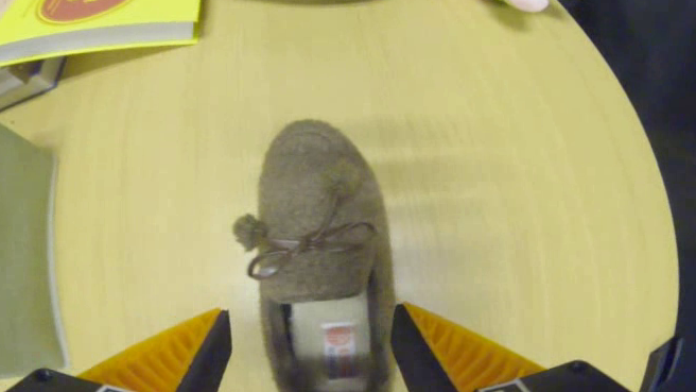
(1) Distance, the surface at 80,182 to the surface at 83,187, in inches? Just the number.
Solution: 0.4
(2) Where in the image do you see a shoe, and how far from the camera (in inches)?
Solution: 324,274, 6.7 inches
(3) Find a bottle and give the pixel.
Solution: Not in view.
(4) Which is the more faraway one, the surface at 380,350 or the yellow book?
Solution: yellow book
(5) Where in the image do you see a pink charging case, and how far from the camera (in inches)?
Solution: Not in this picture.
